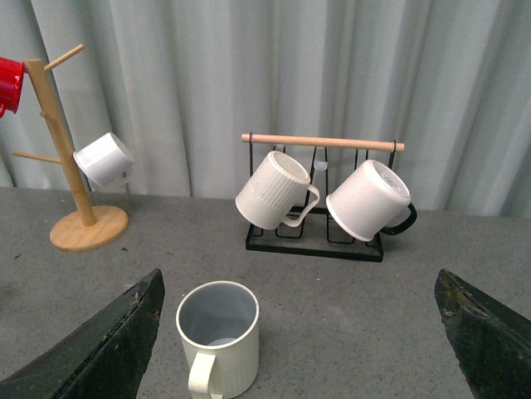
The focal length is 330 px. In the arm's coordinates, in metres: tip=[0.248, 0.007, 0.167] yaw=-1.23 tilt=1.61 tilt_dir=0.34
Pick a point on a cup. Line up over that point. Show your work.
Cup: at (216, 317)
Spot straight below the gripper: below the picture
Offset right in the picture ≈ -0.070 m
Offset up in the picture ≈ 0.200 m
Picture right, in the arm's axes = (cos(yaw), sin(yaw)) = (cos(-1.23), sin(-1.23)) = (0.334, -0.942)
Picture up, in the arm's axes = (-sin(yaw), cos(yaw)) = (0.942, 0.334)
Move = offset right * picture right + offset up * picture up = -0.070 * (0.334, -0.942) + 0.200 * (0.942, 0.334) = (0.165, 0.133) m
New position = tip + move = (0.248, 0.007) + (0.165, 0.133) = (0.413, 0.140) m
Length of the move = sqrt(0.165^2 + 0.133^2) = 0.212 m
Lined up already (within 0.02 m)? 0.212 >= 0.02, so no
